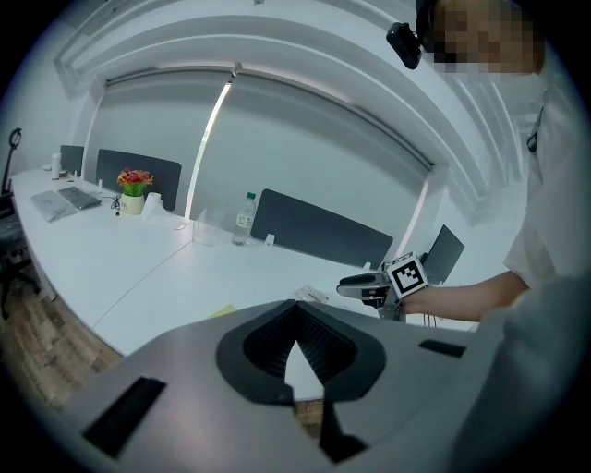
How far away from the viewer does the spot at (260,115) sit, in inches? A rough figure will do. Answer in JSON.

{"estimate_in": 28}

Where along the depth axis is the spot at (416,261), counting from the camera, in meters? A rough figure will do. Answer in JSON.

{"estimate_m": 0.22}

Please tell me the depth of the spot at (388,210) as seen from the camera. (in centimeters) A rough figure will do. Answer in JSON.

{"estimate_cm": 100}

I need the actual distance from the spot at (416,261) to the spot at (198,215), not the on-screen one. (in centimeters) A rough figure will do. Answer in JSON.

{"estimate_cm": 112}

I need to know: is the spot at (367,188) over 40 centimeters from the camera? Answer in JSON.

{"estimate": true}

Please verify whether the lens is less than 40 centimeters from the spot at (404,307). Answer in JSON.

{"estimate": true}

